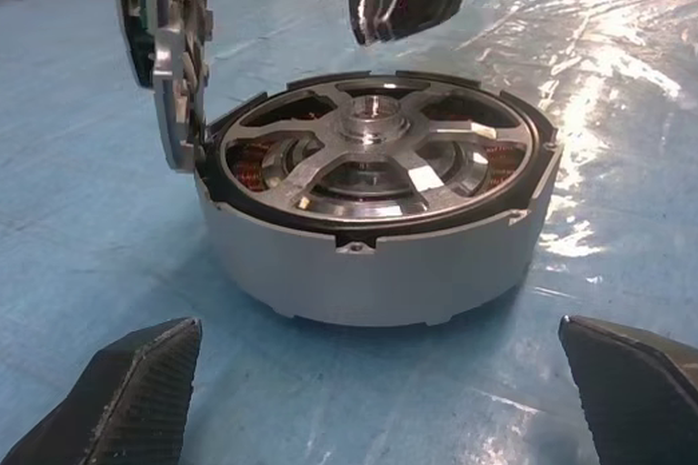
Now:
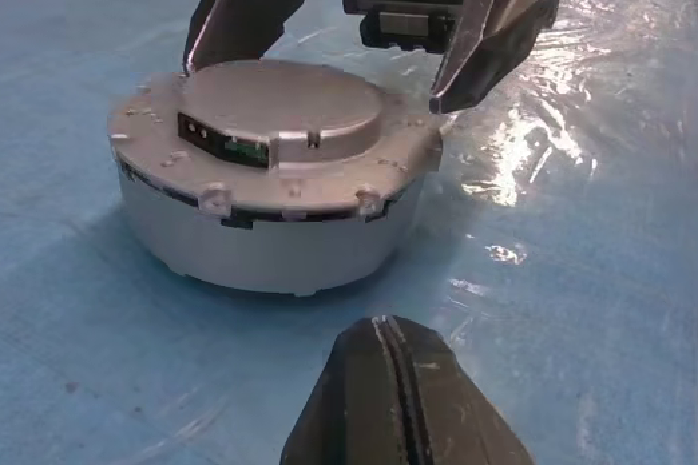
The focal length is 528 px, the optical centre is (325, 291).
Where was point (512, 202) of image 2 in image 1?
[646, 178]
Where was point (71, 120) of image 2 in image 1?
[139, 162]
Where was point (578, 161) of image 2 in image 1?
out of view
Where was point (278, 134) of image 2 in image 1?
moved
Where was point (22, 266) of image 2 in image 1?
[111, 328]
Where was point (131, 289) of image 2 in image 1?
[234, 340]
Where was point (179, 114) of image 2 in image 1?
moved
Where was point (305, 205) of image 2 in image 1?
[445, 217]
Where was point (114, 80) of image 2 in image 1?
hidden
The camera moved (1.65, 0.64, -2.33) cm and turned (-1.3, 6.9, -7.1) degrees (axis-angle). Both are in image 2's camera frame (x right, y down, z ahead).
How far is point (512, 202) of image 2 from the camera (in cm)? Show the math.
Match in image 1: (646, 178)
Lens distortion: small
With the camera's turn undone = (646, 178) rotated by (1.3, -6.9, 7.1) degrees = (577, 207)
Shift in x = 577 - 512 = 65 px
Pixels from centre = 577 - 325 = 252 px
Depth = (focal length * move right - pixels from centre * move ahead) / shift = (528 * 1.65 - 252 * (-2.33)) / 65 = (871.2 - (-587.16)) / 65 = 1458.36 / 65 = 22.4 cm
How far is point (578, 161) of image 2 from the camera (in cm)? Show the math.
Match in image 1: out of view, so can't triangulate
Estimated depth ~ 25.3 cm
